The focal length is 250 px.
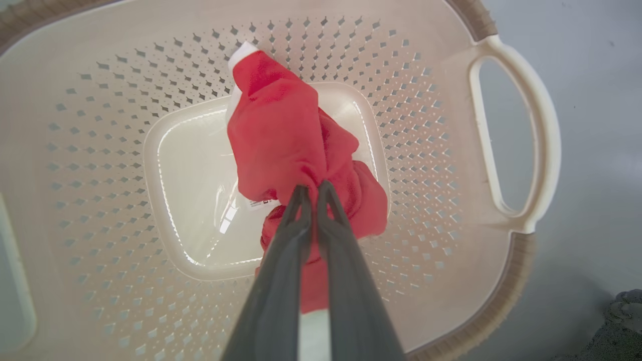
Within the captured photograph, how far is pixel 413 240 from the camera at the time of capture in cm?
23.4

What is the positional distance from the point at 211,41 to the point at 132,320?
211mm

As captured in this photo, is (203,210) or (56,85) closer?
(56,85)

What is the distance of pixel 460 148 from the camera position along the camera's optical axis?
0.188 meters

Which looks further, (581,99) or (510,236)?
(581,99)

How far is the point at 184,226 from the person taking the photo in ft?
0.888

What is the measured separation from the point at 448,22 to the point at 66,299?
29.9 centimetres

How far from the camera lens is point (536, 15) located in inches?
12.46

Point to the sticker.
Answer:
(261, 203)

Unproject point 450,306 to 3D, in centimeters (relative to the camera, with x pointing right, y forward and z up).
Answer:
(8.9, 16.5, -9.0)

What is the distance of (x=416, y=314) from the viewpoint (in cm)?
17.0

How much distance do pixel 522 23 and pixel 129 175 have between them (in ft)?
1.622

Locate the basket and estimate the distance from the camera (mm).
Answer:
(426, 151), 226 mm

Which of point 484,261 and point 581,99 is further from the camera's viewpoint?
point 581,99

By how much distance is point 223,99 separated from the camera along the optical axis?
256 mm

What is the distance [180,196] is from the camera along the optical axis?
0.893 feet

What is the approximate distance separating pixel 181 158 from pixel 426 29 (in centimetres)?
26.2

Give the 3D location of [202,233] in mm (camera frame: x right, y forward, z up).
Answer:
(-131, 275, -67)

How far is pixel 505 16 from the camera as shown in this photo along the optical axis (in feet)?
1.020
